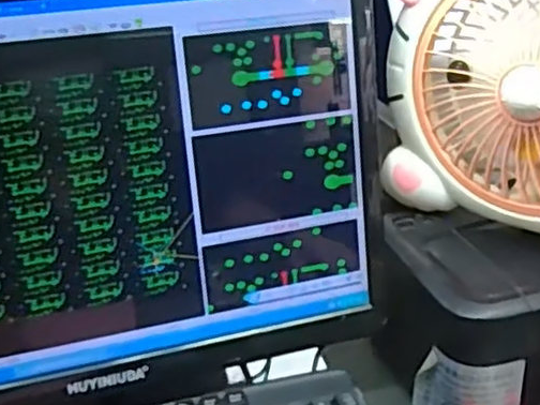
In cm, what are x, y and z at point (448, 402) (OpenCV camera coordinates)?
(13.5, 14.9, 55.7)

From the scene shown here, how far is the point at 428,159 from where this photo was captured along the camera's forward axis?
600 mm

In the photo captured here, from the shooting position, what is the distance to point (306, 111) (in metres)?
0.52

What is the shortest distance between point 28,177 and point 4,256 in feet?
0.18

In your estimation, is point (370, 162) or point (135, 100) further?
point (370, 162)

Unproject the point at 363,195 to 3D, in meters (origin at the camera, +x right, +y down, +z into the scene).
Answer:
(0.072, -0.006, 0.548)

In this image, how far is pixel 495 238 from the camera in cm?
59.4

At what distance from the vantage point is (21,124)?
0.47 m

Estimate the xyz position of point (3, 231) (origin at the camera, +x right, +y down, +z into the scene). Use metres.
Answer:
(-0.176, 0.018, 0.488)

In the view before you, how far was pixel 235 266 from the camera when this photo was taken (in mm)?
539

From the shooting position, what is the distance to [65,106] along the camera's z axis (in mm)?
478

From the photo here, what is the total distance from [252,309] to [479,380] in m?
0.17

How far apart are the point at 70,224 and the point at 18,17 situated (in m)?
0.14

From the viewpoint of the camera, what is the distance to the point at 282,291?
1.821 feet

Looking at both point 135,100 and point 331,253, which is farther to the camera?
point 331,253

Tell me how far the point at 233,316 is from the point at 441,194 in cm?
20.2

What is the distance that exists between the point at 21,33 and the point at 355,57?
0.23 metres

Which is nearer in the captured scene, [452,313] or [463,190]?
[452,313]

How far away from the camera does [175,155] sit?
50.5 centimetres

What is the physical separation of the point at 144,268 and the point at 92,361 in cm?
7.4

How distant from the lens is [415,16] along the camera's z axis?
57.8 centimetres
